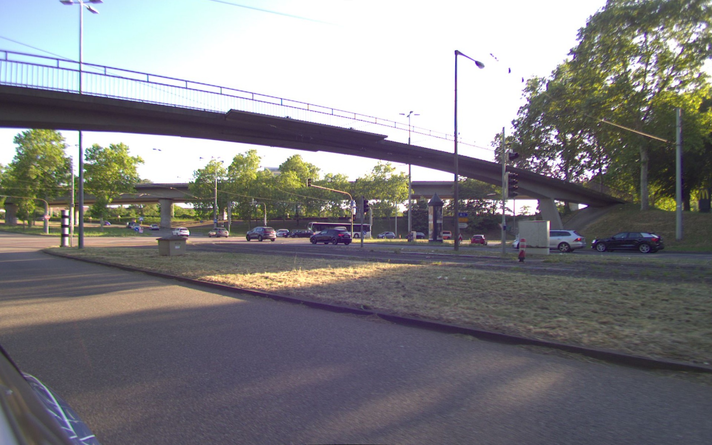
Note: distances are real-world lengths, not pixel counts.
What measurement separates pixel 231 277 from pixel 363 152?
14.7 m

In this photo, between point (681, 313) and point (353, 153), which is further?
point (353, 153)

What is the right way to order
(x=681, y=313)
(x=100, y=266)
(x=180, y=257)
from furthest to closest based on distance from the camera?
(x=180, y=257) → (x=100, y=266) → (x=681, y=313)

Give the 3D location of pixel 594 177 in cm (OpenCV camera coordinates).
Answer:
(3646, -638, 5522)

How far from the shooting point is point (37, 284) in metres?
10.4

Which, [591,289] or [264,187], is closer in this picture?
[591,289]

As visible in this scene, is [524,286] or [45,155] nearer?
[524,286]

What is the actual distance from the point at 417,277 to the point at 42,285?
10143 millimetres

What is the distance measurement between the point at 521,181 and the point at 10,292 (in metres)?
32.9

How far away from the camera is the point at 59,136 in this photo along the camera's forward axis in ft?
211

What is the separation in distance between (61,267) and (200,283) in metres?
9.45

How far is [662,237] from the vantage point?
24298 mm

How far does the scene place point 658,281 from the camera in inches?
353

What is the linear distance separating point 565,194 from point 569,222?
27.1ft

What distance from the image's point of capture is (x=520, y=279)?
9.51m

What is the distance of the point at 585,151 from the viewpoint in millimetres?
45058

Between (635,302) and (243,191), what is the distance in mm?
78258

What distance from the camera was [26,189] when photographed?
201 ft

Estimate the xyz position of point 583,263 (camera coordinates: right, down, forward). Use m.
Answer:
(8.90, 1.58, 14.12)

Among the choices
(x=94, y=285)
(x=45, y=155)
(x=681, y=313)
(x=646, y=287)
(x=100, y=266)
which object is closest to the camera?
(x=681, y=313)

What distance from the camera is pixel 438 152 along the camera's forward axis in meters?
25.1

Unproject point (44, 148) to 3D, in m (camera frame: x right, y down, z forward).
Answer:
(-50.96, -11.70, 61.61)

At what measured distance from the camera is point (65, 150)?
2584 inches
